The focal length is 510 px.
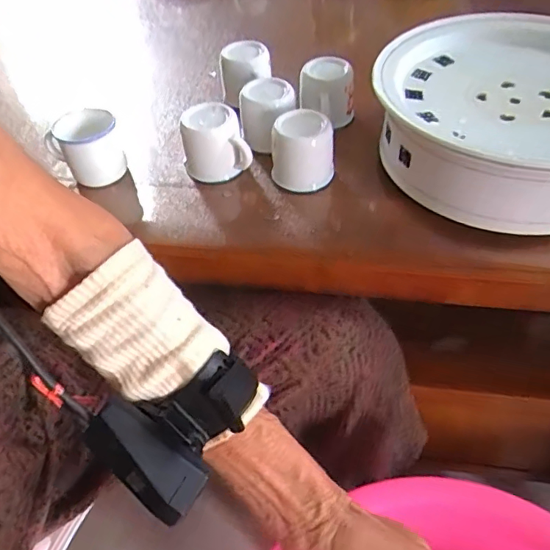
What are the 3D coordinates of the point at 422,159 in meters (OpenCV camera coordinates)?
(0.110, -0.086, 0.376)

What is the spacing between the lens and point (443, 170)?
1.190ft

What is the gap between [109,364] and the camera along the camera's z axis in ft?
0.951

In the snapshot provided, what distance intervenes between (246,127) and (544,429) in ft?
1.488

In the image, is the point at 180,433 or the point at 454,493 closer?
the point at 180,433

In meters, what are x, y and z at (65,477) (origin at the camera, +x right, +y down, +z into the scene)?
(-0.169, 0.164, 0.409)

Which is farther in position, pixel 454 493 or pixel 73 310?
pixel 454 493

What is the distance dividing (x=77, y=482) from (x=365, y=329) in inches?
10.37

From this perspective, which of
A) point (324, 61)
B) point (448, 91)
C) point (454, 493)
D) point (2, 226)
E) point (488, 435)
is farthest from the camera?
point (488, 435)

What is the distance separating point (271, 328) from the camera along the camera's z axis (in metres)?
0.387

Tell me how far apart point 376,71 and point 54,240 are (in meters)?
0.288

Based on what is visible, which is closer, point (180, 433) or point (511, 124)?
point (180, 433)

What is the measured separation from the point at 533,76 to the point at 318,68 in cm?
19.3

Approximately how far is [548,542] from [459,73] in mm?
388

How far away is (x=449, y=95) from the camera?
428mm

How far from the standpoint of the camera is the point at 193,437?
0.289 m

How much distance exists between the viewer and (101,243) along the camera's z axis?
28.3 centimetres

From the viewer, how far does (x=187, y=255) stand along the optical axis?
1.325ft

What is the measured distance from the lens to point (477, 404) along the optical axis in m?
0.543

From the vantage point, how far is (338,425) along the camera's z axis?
45.0cm

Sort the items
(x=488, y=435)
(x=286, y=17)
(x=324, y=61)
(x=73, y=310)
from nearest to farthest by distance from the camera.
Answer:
(x=73, y=310) → (x=324, y=61) → (x=488, y=435) → (x=286, y=17)

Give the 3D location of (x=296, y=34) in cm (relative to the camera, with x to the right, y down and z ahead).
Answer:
(4.3, -48.0, 101.0)

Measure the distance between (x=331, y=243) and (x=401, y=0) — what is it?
1.868ft
